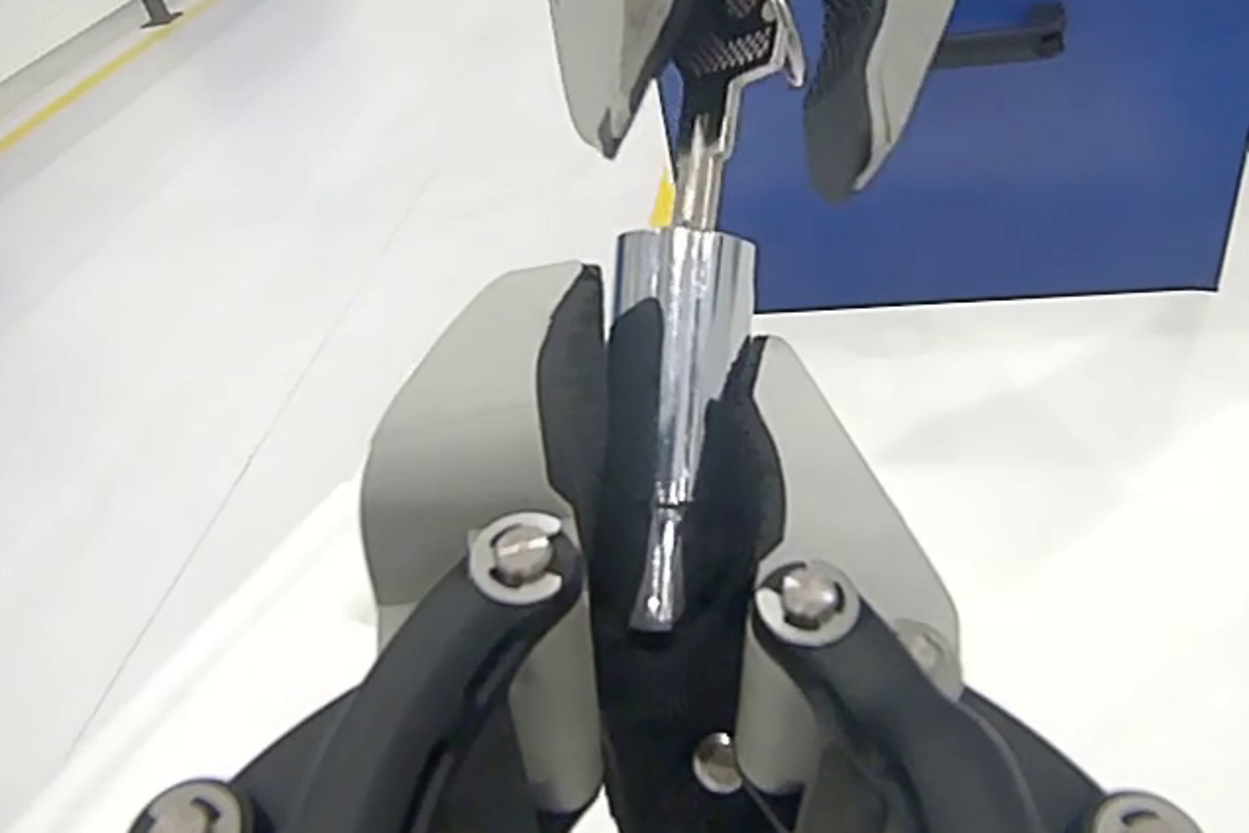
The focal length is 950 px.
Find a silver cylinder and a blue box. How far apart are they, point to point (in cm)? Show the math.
Silver cylinder: at (700, 277), depth ≈ 11.9 cm
Blue box: at (1085, 169), depth ≈ 66.3 cm
Gap in the image plane ≈ 31.6 cm
Depth gap = 66.3 - 11.9 = 54.4 cm
Distance = √(gap in the image plane² + depth gap²) = √(31.6² + 54.4²) = 62.9 cm
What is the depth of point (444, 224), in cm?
213.4
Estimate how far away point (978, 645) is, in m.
0.449
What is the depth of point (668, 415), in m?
0.113
